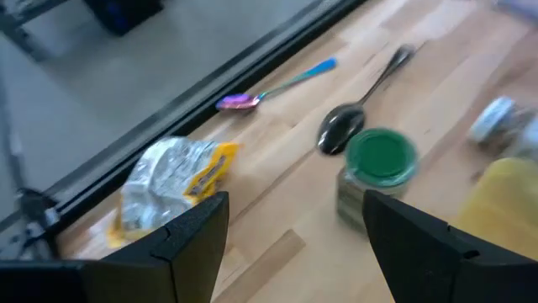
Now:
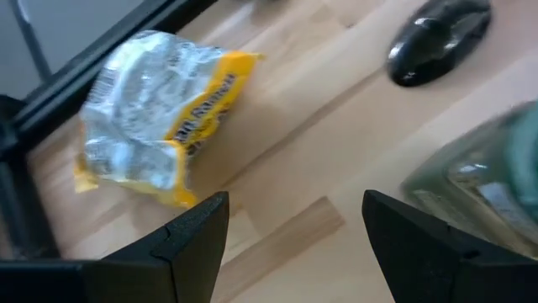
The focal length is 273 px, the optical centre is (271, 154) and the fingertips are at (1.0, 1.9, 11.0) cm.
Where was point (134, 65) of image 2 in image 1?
[162, 155]
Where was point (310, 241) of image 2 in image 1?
[284, 261]
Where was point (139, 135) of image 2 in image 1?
[166, 194]
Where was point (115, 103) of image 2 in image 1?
[151, 177]
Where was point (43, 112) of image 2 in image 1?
[81, 198]
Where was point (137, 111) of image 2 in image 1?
[165, 181]
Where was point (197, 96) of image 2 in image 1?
[202, 170]
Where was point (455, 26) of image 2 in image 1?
[352, 120]
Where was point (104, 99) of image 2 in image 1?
[142, 176]
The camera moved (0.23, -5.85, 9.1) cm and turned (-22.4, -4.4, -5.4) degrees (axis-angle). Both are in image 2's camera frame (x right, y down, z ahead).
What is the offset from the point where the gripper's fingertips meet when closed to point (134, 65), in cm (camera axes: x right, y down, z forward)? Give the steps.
Same point in image 1: (162, 155)
Lens distortion: small
Corrected for the turn = (162, 155) rotated by (22.4, 4.4, 5.4) degrees = (183, 34)
Shift in x = 183 - 134 = 49 px
Pixels from centre = 183 - 271 = -88 px
Depth = (focal length · move right - pixels from centre · move ahead) / shift = (273 · 0.23 - (-88) · 9.1) / 49 = (62.79 - (-800.8)) / 49 = 863.59 / 49 = 17.6 cm
Right of the camera = (x - centre x) · depth / focal length = (134 - 271) · 17.6 / 273 = -8.8 cm
Down from the camera = (y - centre y) · depth / focal length = (65 - 154) · 17.6 / 273 = -5.7 cm
Offset = (right, down, depth) - fingertips = (-8.8, -5.7, 17.6) - (1.0, 1.9, 11.0) = (-9.8, -7.6, 6.6) cm
Between the fingers? no
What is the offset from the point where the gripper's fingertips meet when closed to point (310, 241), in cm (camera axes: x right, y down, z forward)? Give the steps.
Same point in image 1: (284, 261)
Lens distortion: small
Corrected for the turn = (284, 261) rotated by (22.4, 4.4, 5.4) degrees = (299, 151)
Shift in y = 151 - 241 = -90 px
Pixels from centre = 151 - 154 = -3 px
Depth = (focal length · move down - pixels from centre · move ahead) / shift = (273 · (-5.85) - (-3) · 9.1) / (-90) = (-1597.05 - (-27.3)) / (-90) = -1569.75 / (-90) = 17.4 cm
Right of the camera = (x - centre x) · depth / focal length = (310 - 271) · 17.4 / 273 = 2.5 cm
Down from the camera = (y - centre y) · depth / focal length = (241 - 154) · 17.4 / 273 = 5.5 cm
Offset = (right, down, depth) - fingertips = (2.5, 5.5, 17.4) - (1.0, 1.9, 11.0) = (1.5, 3.6, 6.4) cm
Between the fingers? no
